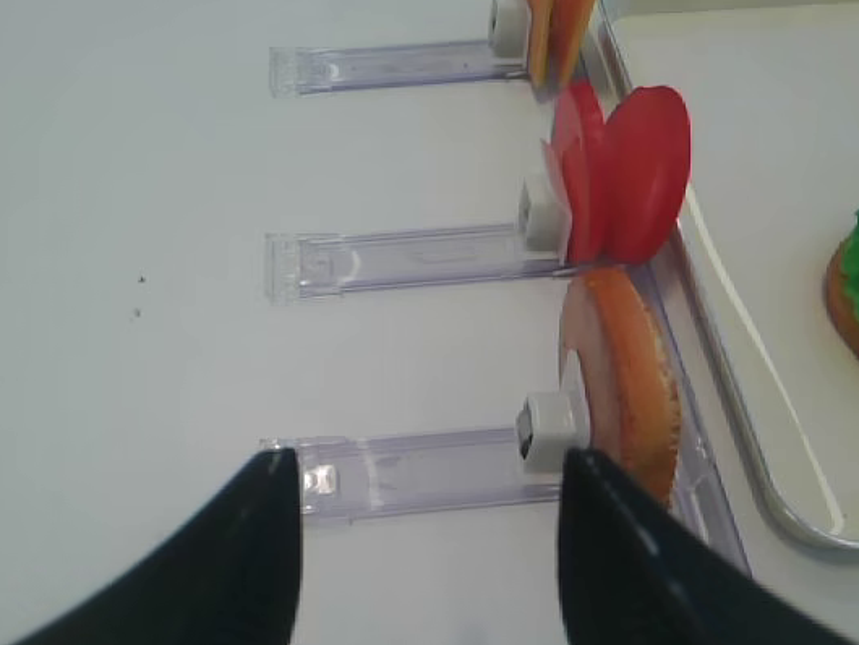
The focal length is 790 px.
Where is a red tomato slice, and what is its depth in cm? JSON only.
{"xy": [647, 128], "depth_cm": 33.9}
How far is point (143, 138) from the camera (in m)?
0.448
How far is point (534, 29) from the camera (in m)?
0.444
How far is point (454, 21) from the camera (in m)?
0.505
